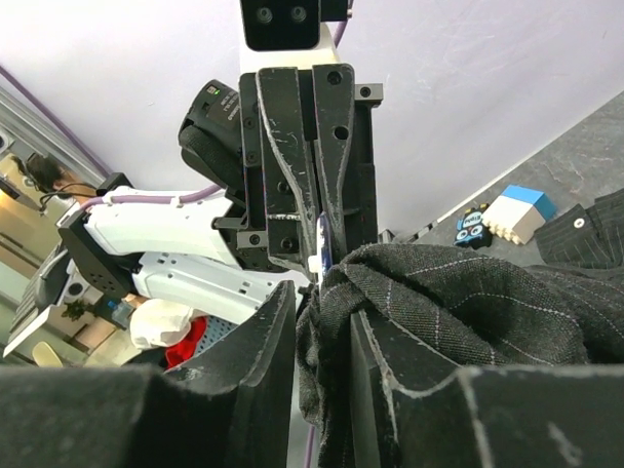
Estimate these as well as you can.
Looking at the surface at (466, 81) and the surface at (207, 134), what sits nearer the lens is the surface at (207, 134).
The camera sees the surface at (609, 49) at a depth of 617 millimetres.
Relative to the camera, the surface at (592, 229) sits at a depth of 463 millimetres.
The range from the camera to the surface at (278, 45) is 248 millimetres.
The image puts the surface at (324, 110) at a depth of 221 millimetres.
